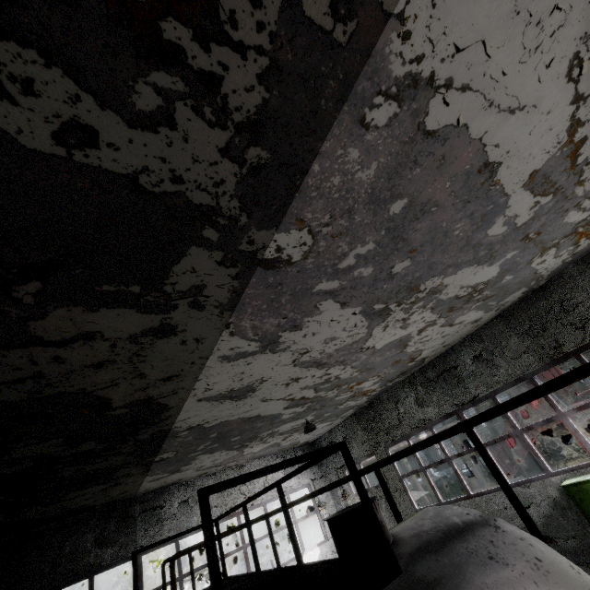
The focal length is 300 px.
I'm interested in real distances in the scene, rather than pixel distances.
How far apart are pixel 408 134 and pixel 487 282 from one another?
17.5 feet

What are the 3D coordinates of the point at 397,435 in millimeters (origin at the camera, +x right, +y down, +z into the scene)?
(4293, 5871, 12320)

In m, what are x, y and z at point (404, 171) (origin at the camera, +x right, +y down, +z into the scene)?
(1.22, -1.39, 3.30)

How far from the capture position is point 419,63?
244cm

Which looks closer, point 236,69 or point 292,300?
point 236,69

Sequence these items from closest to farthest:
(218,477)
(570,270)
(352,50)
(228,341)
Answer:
(352,50)
(228,341)
(570,270)
(218,477)

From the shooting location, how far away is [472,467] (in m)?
31.8

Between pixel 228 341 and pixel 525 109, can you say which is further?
pixel 228 341

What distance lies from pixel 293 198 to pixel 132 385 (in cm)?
411

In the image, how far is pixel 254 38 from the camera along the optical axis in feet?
6.37

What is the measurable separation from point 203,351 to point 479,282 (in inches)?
242

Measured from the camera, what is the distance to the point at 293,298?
454cm

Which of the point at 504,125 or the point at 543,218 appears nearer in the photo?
the point at 504,125

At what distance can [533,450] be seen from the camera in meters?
8.60

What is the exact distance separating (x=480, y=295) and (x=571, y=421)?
443cm

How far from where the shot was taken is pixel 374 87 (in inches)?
96.9

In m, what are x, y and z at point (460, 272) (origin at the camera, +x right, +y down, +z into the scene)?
(3.32, -0.45, 5.93)

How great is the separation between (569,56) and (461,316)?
253 inches

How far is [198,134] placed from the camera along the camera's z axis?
227cm

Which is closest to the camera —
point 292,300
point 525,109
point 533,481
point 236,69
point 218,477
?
point 236,69

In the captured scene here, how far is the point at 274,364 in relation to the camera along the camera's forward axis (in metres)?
6.29

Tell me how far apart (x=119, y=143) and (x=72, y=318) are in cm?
216

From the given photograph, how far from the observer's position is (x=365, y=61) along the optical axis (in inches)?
89.8
